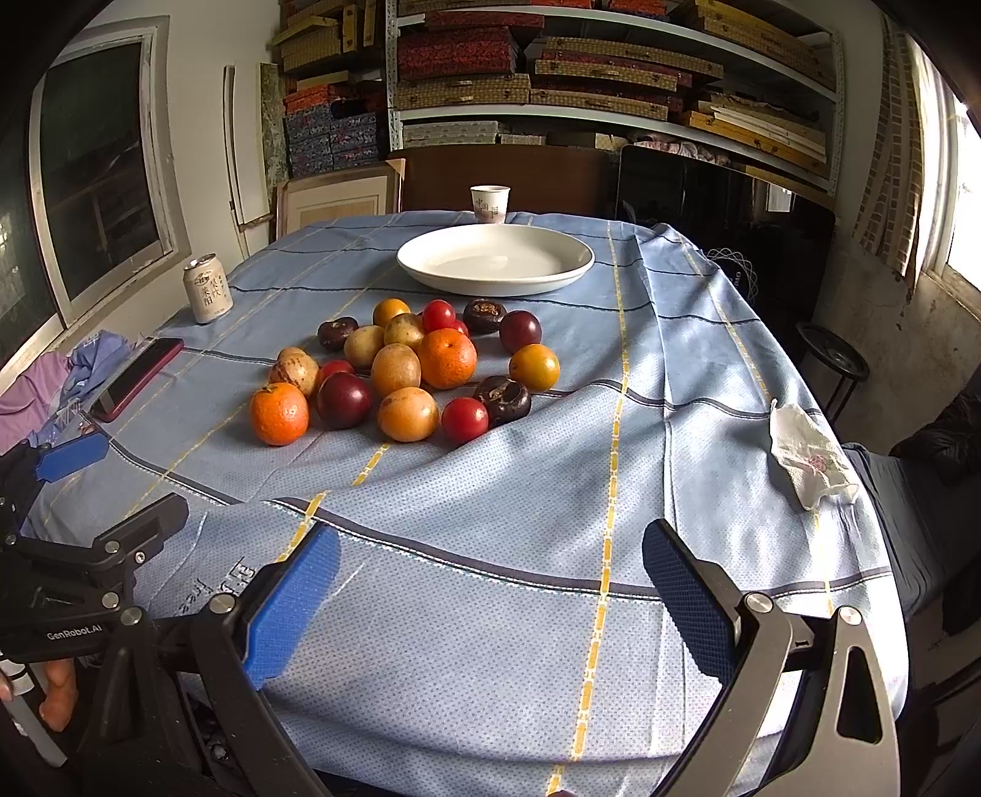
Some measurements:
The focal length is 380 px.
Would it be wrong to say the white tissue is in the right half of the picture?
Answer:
No
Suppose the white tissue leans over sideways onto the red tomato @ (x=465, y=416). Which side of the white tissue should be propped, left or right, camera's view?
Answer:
Left
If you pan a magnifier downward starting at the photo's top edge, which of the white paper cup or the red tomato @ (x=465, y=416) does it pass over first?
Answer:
The white paper cup
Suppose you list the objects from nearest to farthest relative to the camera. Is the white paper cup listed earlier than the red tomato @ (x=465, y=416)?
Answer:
No
